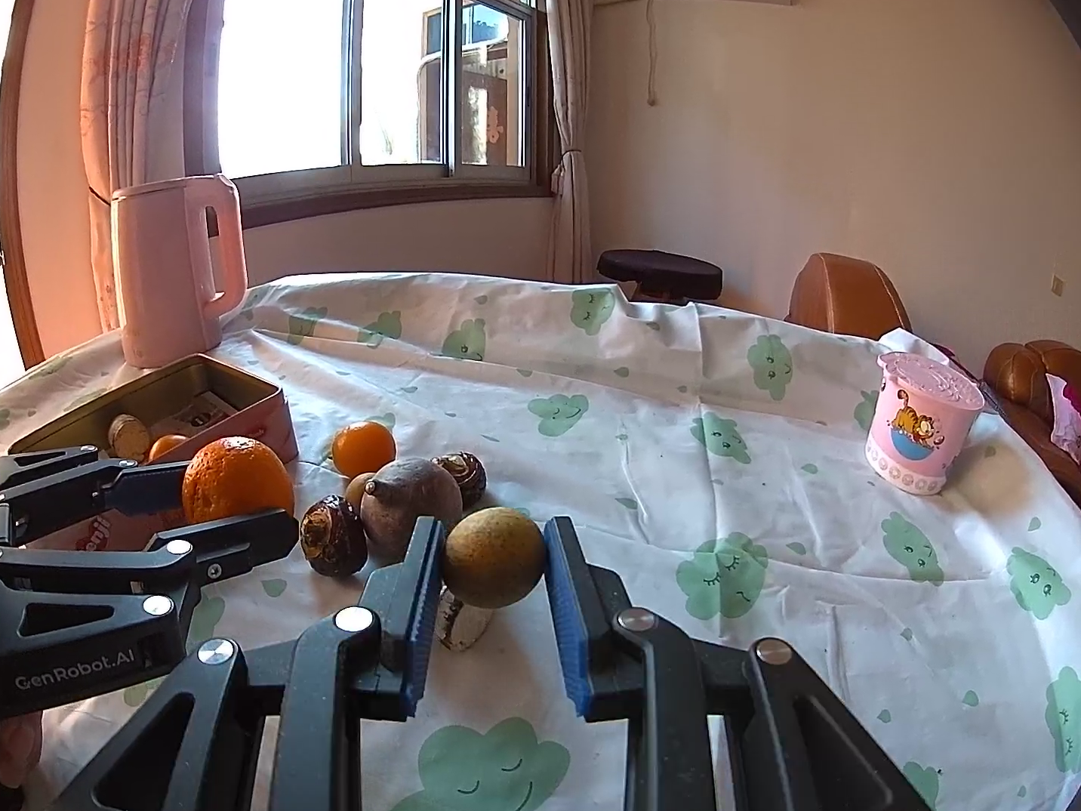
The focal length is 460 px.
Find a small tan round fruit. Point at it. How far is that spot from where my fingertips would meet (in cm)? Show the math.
Where the fingertips would meet: at (492, 538), depth ≈ 12.9 cm
Small tan round fruit: at (494, 556), depth ≈ 10.5 cm
Ahead = object depth - fingertip depth = 10.5 - 12.9 = -2.4 cm
Right of the fingertips ≈ 0.0 cm
Down from the fingertips ≈ -0.2 cm
Distance = √(ahead² + right² + down²) = √((-2.4)² + 0.0² + (-0.2)²) = 2.4 cm
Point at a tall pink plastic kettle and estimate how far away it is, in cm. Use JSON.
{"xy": [171, 307], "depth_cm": 42.7}
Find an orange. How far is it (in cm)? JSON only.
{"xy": [234, 475], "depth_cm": 13.9}
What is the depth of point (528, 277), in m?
2.267
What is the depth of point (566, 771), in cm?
12.1
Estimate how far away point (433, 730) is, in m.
0.137
